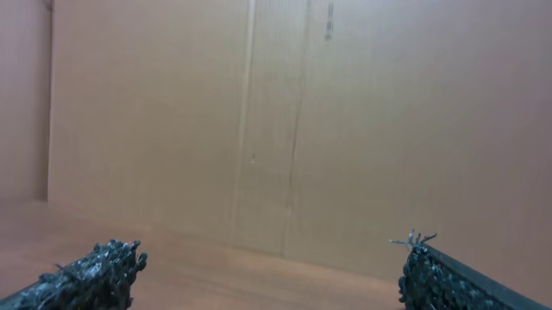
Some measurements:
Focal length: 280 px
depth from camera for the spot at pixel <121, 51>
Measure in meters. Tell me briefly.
The z-distance from the camera to the spot at pixel <121, 51> is 0.802 meters.

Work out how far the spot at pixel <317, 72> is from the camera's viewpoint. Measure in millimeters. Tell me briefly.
Looking through the camera, the spot at pixel <317, 72> is about 631 millimeters away.

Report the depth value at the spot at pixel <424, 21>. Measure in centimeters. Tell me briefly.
The camera sees the spot at pixel <424, 21> at a depth of 55.8 centimeters.

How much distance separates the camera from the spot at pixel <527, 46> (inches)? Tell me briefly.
In this image, the depth of the spot at pixel <527, 46> is roughly 19.9 inches.

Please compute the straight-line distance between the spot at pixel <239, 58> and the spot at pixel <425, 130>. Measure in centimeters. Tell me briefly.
distance from the spot at pixel <239, 58> to the spot at pixel <425, 130> is roughly 45.4 centimeters

